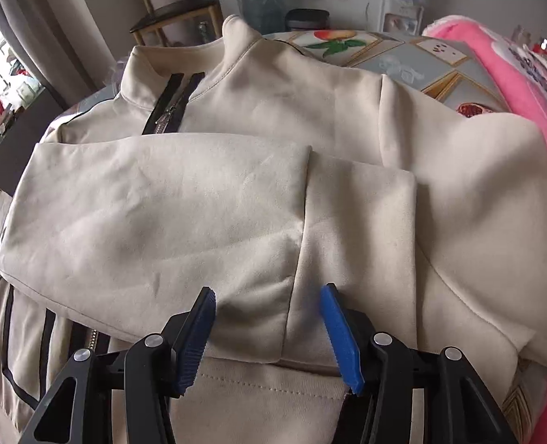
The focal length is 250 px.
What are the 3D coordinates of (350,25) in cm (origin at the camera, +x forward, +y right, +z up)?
(113.1, 47.7, 121.6)

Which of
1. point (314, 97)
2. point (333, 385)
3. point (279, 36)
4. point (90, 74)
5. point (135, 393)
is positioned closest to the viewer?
point (135, 393)

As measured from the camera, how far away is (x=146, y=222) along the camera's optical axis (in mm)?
127

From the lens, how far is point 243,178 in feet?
0.412

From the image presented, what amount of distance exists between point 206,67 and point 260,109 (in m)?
0.093

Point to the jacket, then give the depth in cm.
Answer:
(165,217), 12.8 cm

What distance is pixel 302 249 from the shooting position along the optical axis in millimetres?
111

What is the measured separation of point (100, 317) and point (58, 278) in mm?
50

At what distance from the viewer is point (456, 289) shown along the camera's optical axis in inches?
3.60

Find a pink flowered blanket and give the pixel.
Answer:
(513, 87)

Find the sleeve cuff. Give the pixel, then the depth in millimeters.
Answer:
(355, 249), 110 millimeters

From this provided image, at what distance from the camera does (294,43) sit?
0.212 metres

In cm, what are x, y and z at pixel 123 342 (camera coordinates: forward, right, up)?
(10.8, -8.2, -6.6)

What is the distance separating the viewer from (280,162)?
0.409 ft

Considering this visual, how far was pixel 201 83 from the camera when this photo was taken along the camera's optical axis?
178mm

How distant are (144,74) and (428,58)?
259 millimetres

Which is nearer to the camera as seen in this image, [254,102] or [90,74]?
[254,102]

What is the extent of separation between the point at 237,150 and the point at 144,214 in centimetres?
6.3

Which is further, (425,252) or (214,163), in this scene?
(214,163)

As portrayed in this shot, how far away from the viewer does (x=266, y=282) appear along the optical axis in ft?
0.350
